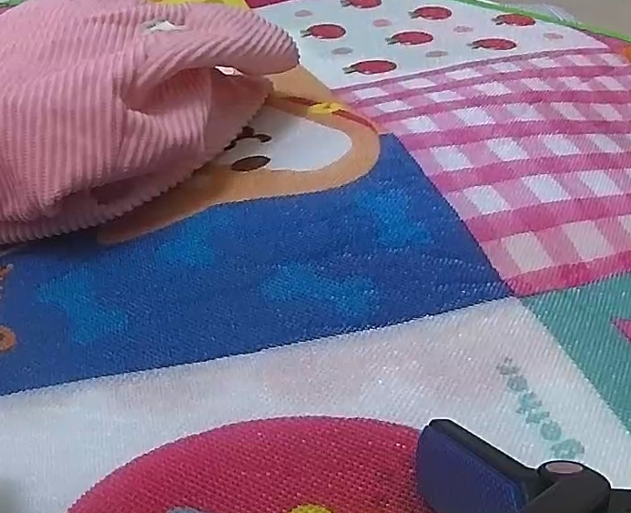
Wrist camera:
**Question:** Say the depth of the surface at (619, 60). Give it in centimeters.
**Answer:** 37.9

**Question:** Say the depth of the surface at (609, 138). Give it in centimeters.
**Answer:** 29.7

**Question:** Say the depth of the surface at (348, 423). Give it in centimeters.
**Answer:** 16.2

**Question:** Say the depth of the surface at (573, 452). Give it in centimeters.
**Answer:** 15.1

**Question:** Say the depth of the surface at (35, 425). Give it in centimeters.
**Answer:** 16.2

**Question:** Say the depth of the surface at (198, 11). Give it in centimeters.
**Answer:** 28.1

